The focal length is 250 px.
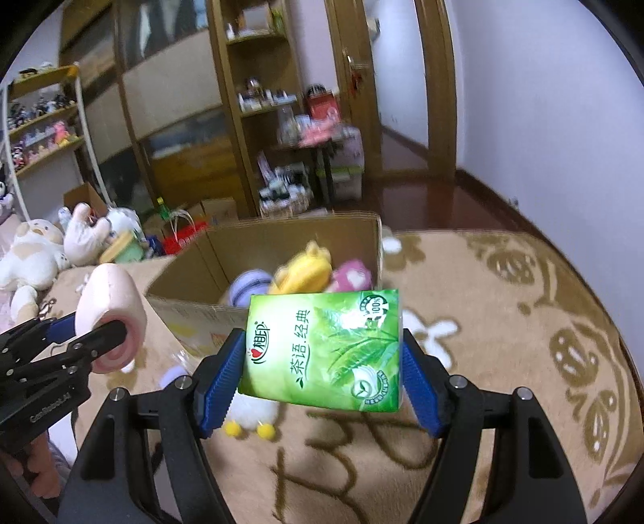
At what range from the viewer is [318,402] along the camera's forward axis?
3.58 inches

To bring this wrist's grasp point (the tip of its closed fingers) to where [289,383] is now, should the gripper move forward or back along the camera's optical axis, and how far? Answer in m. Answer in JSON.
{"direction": "back", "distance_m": 0.033}

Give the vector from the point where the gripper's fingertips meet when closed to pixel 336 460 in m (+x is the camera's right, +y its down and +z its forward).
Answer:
(0.013, 0.134, 0.042)

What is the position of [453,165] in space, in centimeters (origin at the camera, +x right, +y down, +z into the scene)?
(112.0, -86.0, 176.0)

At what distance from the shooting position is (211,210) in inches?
48.90

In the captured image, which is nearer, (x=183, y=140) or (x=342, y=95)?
(x=183, y=140)

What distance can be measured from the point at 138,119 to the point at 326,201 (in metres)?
1.34

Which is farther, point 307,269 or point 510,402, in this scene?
point 307,269

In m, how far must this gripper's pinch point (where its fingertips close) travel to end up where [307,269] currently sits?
0.13

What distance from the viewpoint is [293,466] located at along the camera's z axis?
171 mm

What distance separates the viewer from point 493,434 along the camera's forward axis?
15.0 cm

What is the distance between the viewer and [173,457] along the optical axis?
0.133ft

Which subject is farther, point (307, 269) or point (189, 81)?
point (189, 81)

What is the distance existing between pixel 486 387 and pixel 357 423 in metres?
0.14

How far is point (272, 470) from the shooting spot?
0.17m

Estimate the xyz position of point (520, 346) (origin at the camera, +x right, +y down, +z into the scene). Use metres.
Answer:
(0.231, 0.091, 0.208)

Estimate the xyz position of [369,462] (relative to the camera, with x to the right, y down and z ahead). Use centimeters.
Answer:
(4.2, 16.9, 16.4)

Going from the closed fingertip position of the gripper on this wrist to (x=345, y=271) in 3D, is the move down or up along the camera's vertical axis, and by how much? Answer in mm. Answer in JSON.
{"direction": "up", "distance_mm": 32}

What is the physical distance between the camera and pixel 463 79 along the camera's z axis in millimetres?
1261

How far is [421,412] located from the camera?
0.07m

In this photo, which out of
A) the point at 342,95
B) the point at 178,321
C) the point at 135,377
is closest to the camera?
the point at 178,321

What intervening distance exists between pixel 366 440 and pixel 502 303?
0.780 ft

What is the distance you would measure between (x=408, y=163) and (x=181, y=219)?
1.71 metres

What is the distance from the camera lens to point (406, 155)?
5.856 feet

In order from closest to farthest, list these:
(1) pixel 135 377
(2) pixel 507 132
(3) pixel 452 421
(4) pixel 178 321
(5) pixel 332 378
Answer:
(3) pixel 452 421, (5) pixel 332 378, (4) pixel 178 321, (1) pixel 135 377, (2) pixel 507 132

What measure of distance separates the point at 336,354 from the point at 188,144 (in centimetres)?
158.9

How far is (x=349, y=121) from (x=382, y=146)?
0.34m
